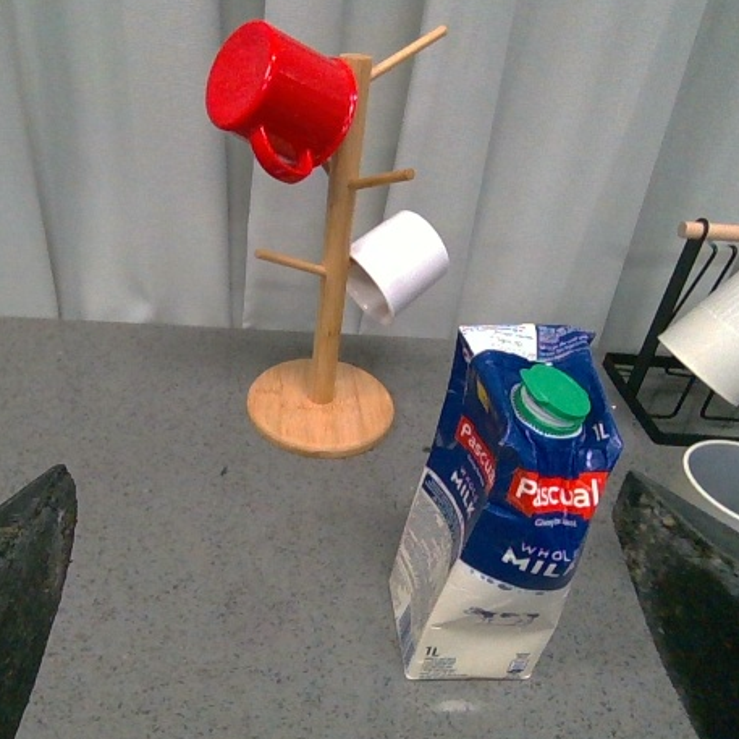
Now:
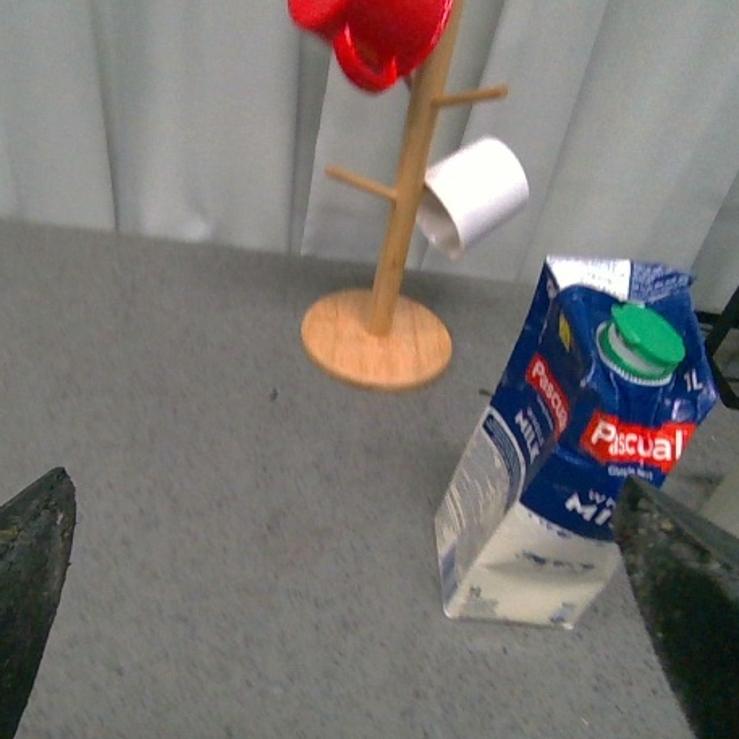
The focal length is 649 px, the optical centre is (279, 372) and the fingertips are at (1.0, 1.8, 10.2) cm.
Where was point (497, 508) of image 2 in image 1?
[443, 566]
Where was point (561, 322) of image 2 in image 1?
[479, 386]
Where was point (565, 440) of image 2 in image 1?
[493, 497]
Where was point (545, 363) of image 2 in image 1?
[471, 423]
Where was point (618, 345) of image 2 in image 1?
[530, 404]
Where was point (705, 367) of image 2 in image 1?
[611, 417]
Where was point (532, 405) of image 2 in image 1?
[464, 463]
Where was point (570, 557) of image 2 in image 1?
[514, 608]
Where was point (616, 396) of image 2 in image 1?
[534, 451]
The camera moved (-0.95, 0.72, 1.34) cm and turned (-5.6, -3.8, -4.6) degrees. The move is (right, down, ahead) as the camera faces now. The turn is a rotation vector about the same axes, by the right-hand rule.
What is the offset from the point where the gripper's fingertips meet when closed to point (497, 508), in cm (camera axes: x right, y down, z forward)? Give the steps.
In image 1: (443, 566)
Lens distortion: small
Corrected for the turn = (443, 566) rotated by (5.6, 3.8, 4.6) degrees = (471, 516)
Parallax in x = 471 - 497 = -26 px
Pixels from centre = 471 - 279 = 192 px
Depth = (focal length * move right - pixels from centre * move ahead) / parallax = (649 * (-0.95) - 192 * 1.34) / (-26) = (-616.55 - 257.28) / (-26) = -873.83 / (-26) = 33.6 cm
Right of the camera = (x - centre x) * depth / focal length = (497 - 279) * 33.6 / 649 = 11.3 cm
Down from the camera = (y - centre y) * depth / focal length = (508 - 372) * 33.6 / 649 = 7.0 cm
Offset = (right, down, depth) - fingertips = (11.3, 7.0, 33.6) - (1.0, 1.8, 10.2) = (10.3, 5.2, 23.4) cm
If I closed now, would that point be between the fingertips? no
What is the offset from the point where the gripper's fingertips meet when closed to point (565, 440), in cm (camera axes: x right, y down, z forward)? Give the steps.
In image 1: (493, 497)
Lens distortion: small
Corrected for the turn = (493, 497) rotated by (5.6, 3.8, 4.6) degrees = (530, 453)
Parallax in x = 530 - 565 = -35 px
Pixels from centre = 530 - 279 = 251 px
Depth = (focal length * move right - pixels from centre * move ahead) / parallax = (649 * (-0.95) - 251 * 1.34) / (-35) = (-616.55 - 336.34) / (-35) = -952.89 / (-35) = 27.2 cm
Right of the camera = (x - centre x) * depth / focal length = (565 - 279) * 27.2 / 649 = 12.0 cm
Down from the camera = (y - centre y) * depth / focal length = (440 - 372) * 27.2 / 649 = 2.8 cm
Offset = (right, down, depth) - fingertips = (12.0, 2.8, 27.2) - (1.0, 1.8, 10.2) = (11.0, 1.0, 17.0) cm
If I closed now, would that point be between the fingertips? no
